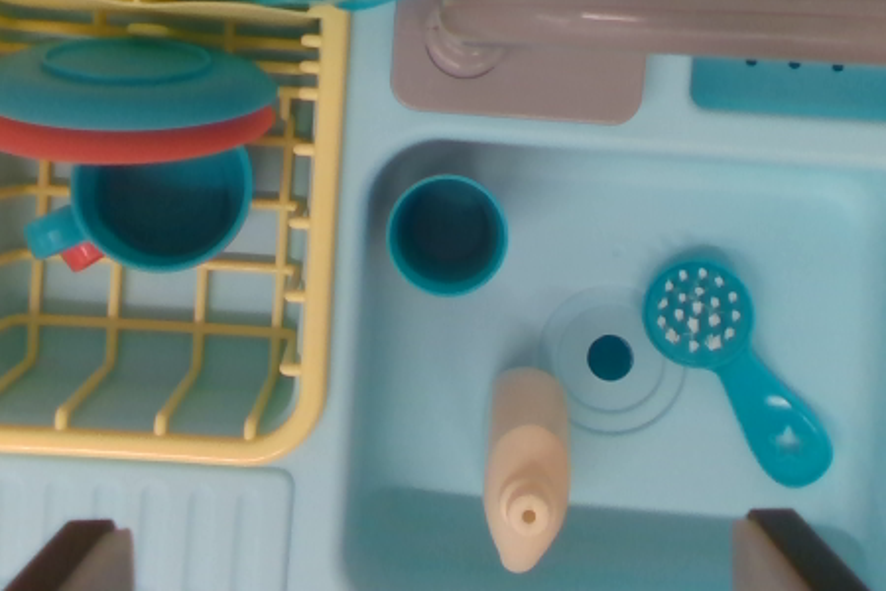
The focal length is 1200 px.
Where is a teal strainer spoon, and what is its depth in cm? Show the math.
Pixel: (697, 306)
Opposite edges: (661, 273), (830, 463)
Size in pixels = √((830 − 661)² + (463 − 273)²) = 254 px
Physical size ≈ 9.8 cm
Depth = focal length × physical size / size in pixels = 1200 × 9.8 / 254 = 46.3 cm
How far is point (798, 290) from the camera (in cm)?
47.5
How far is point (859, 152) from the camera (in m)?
0.412
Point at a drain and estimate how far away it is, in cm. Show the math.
Pixel: (619, 385)
Opposite edges: (577, 296), (643, 424)
Size in pixels = √((643 − 577)² + (424 − 296)²) = 144 px
Physical size ≈ 5.7 cm
Depth = focal length × physical size / size in pixels = 1200 × 5.7 / 144 = 47.5 cm
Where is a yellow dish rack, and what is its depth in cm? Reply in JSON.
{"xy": [28, 355], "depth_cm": 46.5}
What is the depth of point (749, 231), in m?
0.475
